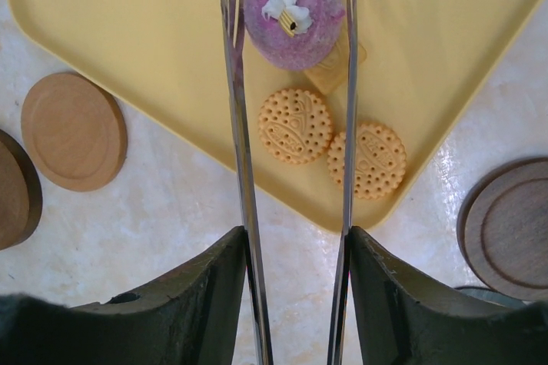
Which side edge of the image, right or left, would the yellow tray located at (142, 46) reach first if pushed sideways along the shortest route out?
A) right B) left
=> B
Would taping a card over the right half of the image leave the brown coaster located at (72, 118) mostly uncovered?
A) no B) yes
=> B
